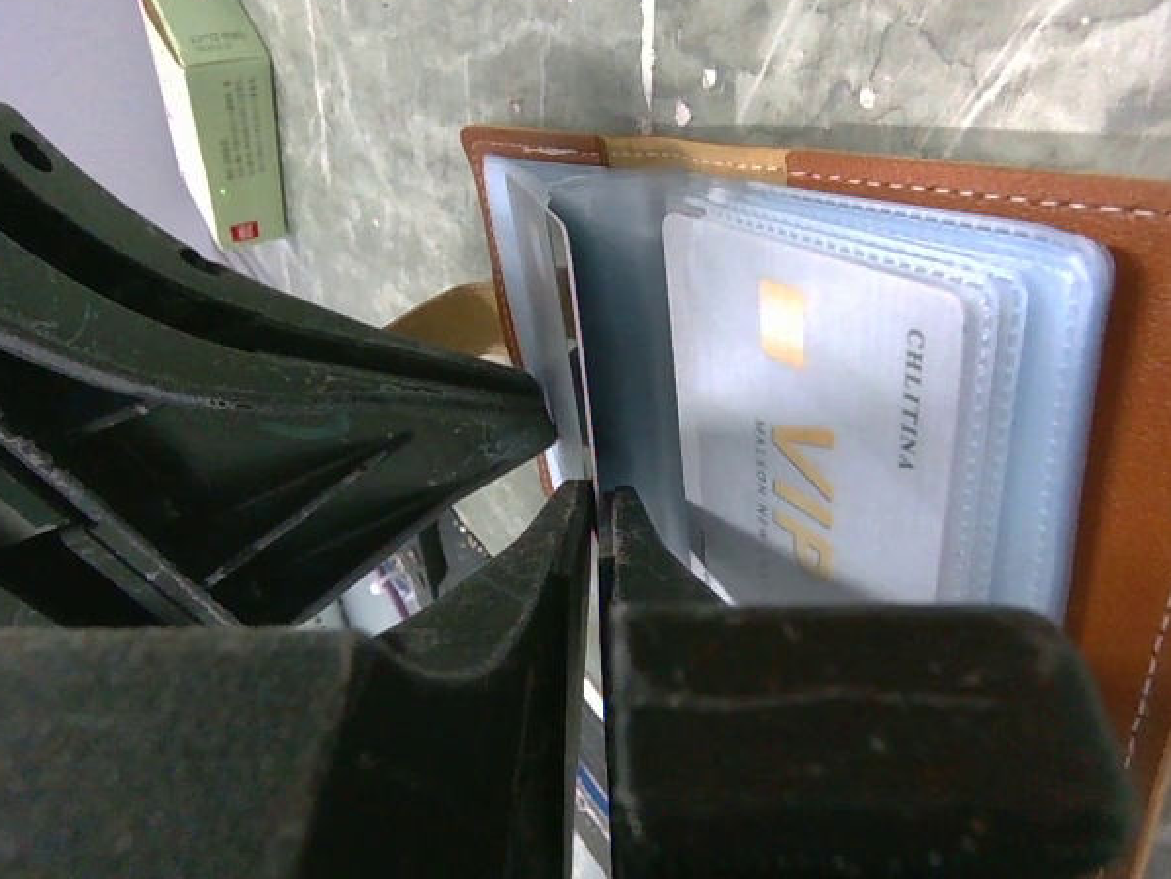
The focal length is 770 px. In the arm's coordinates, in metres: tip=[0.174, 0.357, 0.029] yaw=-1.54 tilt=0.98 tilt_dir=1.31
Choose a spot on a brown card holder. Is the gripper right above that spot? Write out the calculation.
Brown card holder: pixel (1160, 502)
Spot straight below the gripper: (638, 479)
Offset right in the picture: about 0.077 m
Offset up in the picture: about 0.050 m, after correcting for the viewing angle (in raw pixels, the point is below the landing spot)
Picture right, in the arm's axes = (cos(yaw), sin(yaw)) = (cos(-1.54), sin(-1.54)) = (0.031, -1.000)
Picture up, in the arm's axes = (-sin(yaw), cos(yaw)) = (1.000, 0.031)
Move = offset right * picture right + offset up * picture up = 0.077 * (0.031, -1.000) + 0.050 * (1.000, 0.031) = (0.052, -0.075) m
Goal = tip + move = (0.174, 0.357) + (0.052, -0.075) = (0.226, 0.282) m
Distance to move = sqrt(0.052^2 + (-0.075)^2) = 0.091 m
Lined up (within 0.02 m)? 0.091 >= 0.02, so no
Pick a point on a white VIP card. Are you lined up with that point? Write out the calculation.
White VIP card: pixel (817, 361)
Spot straight below the gripper: (638, 479)
Offset right in the picture: about 0.039 m
Offset up in the picture: about 0.050 m
Picture right, in the arm's axes = (cos(yaw), sin(yaw)) = (cos(-1.54), sin(-1.54)) = (0.031, -1.000)
Picture up, in the arm's axes = (-sin(yaw), cos(yaw)) = (1.000, 0.031)
Move = offset right * picture right + offset up * picture up = 0.039 * (0.031, -1.000) + 0.050 * (1.000, 0.031) = (0.051, -0.037) m
Goal = tip + move = (0.174, 0.357) + (0.051, -0.037) = (0.225, 0.320) m
Distance to move = sqrt(0.051^2 + (-0.037)^2) = 0.063 m
Lined up (within 0.02 m)? 0.063 >= 0.02, so no
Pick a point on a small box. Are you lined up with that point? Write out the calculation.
Small box: pixel (212, 61)
Spot straight below the gripper: (638, 479)
Offset right in the picture: about -0.250 m
Offset up in the picture: about 0.035 m
Picture right, in the arm's axes = (cos(yaw), sin(yaw)) = (cos(-1.54), sin(-1.54)) = (0.031, -1.000)
Picture up, in the arm's axes = (-sin(yaw), cos(yaw)) = (1.000, 0.031)
Move = offset right * picture right + offset up * picture up = -0.250 * (0.031, -1.000) + 0.035 * (1.000, 0.031) = (0.027, 0.251) m
Goal = tip + move = (0.174, 0.357) + (0.027, 0.251) = (0.201, 0.608) m
Distance to move = sqrt(0.027^2 + 0.251^2) = 0.252 m
Lined up (within 0.02 m)? 0.252 >= 0.02, so no
